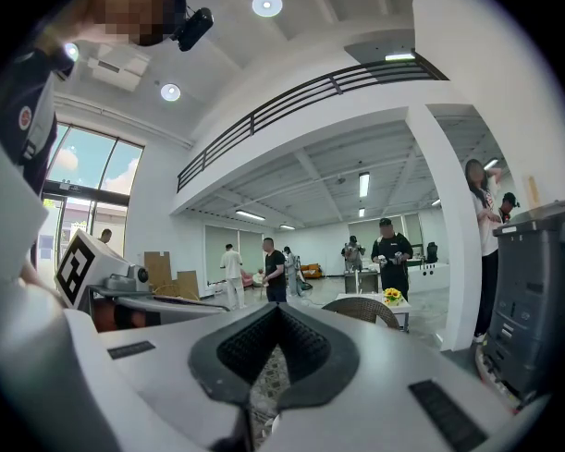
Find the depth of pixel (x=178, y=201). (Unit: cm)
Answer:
roughly 280.1 cm
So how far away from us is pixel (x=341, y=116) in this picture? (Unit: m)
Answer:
roughly 1.185 m
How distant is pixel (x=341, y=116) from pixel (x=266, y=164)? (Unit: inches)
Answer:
roughly 52.4 in
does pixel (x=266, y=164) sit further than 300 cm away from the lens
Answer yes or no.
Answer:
no
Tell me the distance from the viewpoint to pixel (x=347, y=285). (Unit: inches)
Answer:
roughly 110.7 in
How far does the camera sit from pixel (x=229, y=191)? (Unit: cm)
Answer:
roughly 292.0 cm
